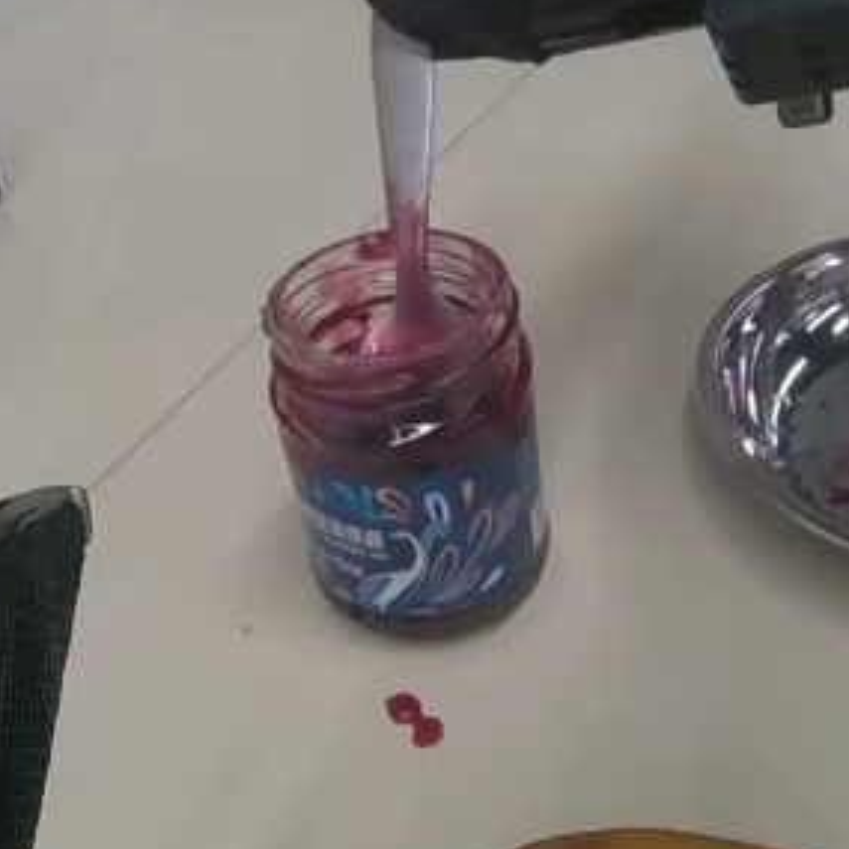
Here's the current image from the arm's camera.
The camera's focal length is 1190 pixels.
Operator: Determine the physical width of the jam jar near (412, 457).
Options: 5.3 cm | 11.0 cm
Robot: 5.3 cm
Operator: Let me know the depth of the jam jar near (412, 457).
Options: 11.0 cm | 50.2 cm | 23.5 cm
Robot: 23.5 cm
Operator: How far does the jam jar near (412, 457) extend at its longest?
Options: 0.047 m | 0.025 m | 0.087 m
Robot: 0.087 m
